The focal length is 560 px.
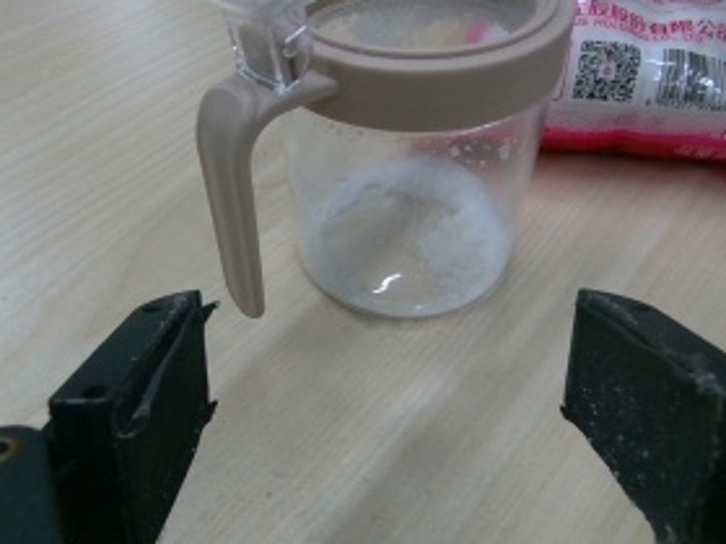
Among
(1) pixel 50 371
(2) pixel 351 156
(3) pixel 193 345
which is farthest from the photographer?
(1) pixel 50 371

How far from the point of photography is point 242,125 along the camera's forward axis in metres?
0.121

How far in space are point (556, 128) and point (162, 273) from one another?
0.168 m

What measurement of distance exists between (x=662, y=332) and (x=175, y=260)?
0.571 ft

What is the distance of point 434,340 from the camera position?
186 millimetres

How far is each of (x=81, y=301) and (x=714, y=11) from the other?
0.265 meters

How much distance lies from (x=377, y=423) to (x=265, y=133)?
0.529ft

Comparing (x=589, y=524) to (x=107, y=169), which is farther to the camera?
(x=107, y=169)

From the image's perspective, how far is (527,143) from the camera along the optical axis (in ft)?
0.501

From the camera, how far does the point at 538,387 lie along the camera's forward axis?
17.4 cm

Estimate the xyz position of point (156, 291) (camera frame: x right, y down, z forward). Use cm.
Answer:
(-7.5, 0.7, 20.2)

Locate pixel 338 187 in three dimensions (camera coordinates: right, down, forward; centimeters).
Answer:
(-0.7, -2.3, 15.4)

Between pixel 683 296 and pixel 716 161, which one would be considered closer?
pixel 683 296

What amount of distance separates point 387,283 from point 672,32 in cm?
15.3

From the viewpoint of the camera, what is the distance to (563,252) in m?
0.213

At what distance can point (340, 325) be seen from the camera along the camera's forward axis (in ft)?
0.627

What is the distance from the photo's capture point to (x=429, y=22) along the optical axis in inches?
6.77

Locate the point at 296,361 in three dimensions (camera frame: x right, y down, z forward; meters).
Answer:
(-0.022, 0.029, 0.181)

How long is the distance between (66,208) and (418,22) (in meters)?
0.163

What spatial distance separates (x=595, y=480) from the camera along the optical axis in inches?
6.04

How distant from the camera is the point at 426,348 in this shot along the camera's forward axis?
184 mm

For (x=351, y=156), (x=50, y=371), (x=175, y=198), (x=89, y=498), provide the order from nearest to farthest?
(x=89, y=498) → (x=351, y=156) → (x=50, y=371) → (x=175, y=198)

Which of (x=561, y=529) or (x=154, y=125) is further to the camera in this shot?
(x=154, y=125)
